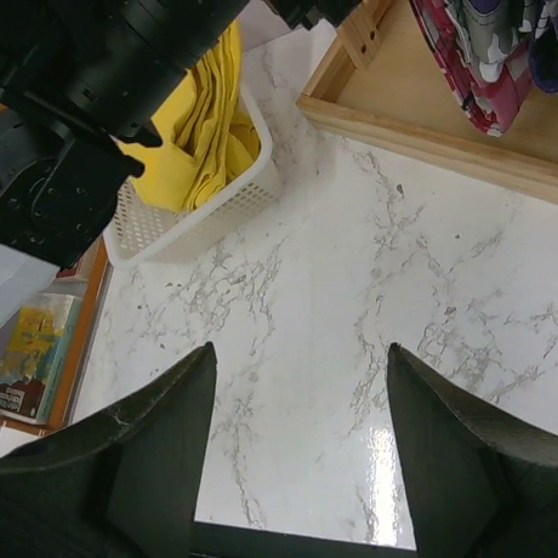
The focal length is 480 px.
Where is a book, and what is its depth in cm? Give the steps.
Location: (23, 391)
Opposite edges: (14, 418), (55, 294)
Size in the image = sqrt((55 - 14)^2 + (418 - 294)^2) = 131 px
Physical size ≈ 19.7 cm
Depth = focal length * physical size / size in the image = 480 * 19.7 / 131 = 72.2 cm
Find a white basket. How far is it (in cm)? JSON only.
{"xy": [142, 231], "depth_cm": 68.5}
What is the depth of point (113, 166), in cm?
26.0
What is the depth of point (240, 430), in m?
0.568
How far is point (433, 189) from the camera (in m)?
0.540
